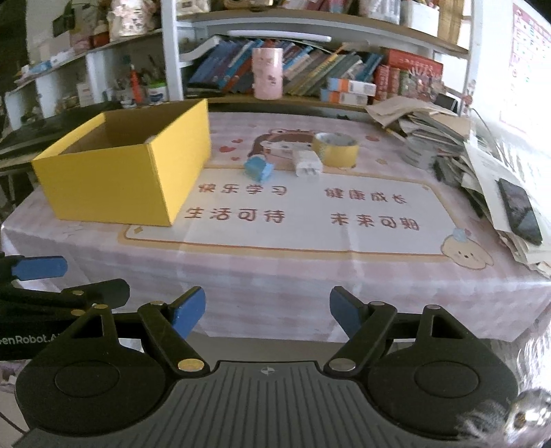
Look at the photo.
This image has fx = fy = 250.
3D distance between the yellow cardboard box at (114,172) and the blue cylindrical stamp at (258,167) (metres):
0.223
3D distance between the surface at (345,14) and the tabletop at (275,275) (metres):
0.720
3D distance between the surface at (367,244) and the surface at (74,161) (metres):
0.393
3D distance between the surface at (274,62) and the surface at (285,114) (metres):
0.163
